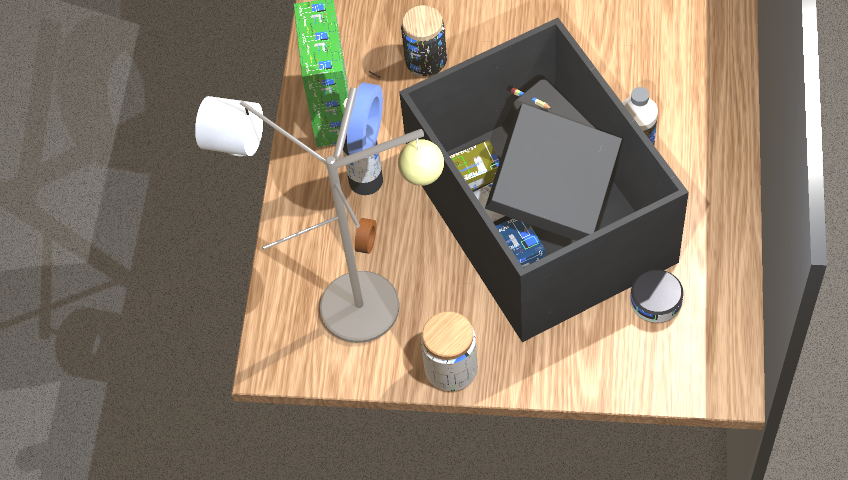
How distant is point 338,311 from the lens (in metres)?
2.717

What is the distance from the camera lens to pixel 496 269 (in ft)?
8.587

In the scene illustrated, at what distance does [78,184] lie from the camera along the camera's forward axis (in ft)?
11.947

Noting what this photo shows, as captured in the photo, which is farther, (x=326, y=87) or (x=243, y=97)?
(x=243, y=97)

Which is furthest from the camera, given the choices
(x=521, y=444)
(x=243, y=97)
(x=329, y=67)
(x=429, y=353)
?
(x=243, y=97)

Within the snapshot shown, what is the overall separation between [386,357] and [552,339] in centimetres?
27.2

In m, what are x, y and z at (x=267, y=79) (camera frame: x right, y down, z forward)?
(-0.358, -0.367, 3.757)

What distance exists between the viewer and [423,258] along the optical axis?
2.775 metres

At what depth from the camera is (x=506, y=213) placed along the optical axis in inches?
103.19

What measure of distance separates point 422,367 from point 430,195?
0.320 meters

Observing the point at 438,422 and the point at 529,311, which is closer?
the point at 529,311

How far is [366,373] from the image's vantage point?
105.15 inches

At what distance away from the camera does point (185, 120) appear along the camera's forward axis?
3713mm

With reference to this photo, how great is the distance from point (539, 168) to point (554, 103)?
0.536 feet

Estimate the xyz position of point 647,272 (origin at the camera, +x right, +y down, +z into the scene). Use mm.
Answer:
(366, 53, 2694)

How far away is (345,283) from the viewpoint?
9.000ft

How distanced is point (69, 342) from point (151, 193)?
0.390 m
